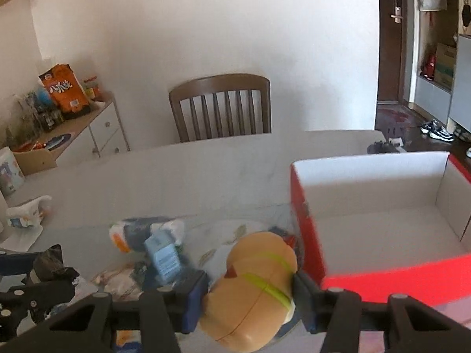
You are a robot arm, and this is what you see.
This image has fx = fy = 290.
With the box at column 445, row 54 as reference, camera depth of the yellow toy animal: closer.
The vertical direction in the picture that takes the box at column 445, row 54 to the yellow toy animal is down.
To place the yellow toy animal at the box at column 445, row 54, the robot would have to move it horizontally to the right in the image.
